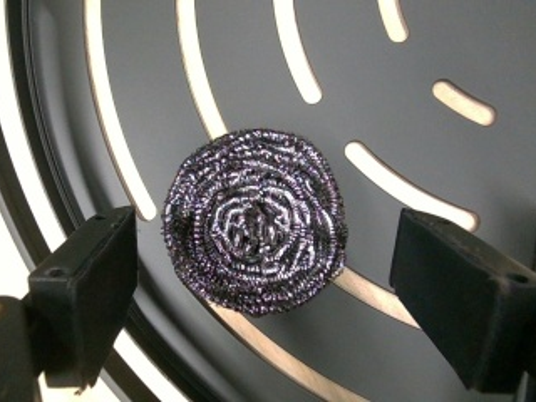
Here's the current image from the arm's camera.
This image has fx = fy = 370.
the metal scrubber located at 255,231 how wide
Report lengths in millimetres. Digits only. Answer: 55
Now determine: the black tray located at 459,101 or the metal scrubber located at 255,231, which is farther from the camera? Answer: black tray
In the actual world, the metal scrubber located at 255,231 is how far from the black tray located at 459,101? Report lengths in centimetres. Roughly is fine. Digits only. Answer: 10
